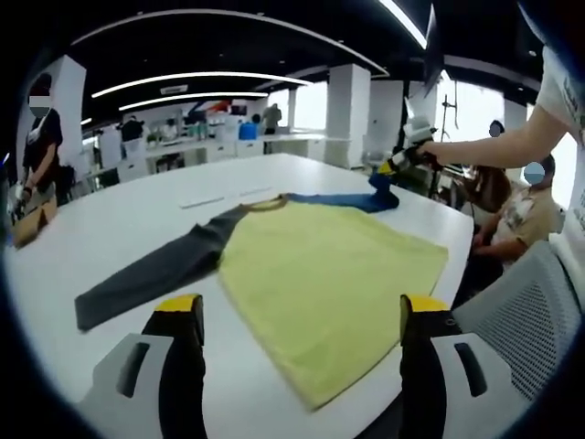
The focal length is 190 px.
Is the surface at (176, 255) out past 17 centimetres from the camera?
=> Yes.
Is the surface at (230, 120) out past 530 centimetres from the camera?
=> No.
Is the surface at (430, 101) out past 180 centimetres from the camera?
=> Yes.
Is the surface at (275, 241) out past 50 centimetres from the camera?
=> No.
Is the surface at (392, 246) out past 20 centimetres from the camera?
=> Yes.
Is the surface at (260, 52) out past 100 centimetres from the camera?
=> Yes.
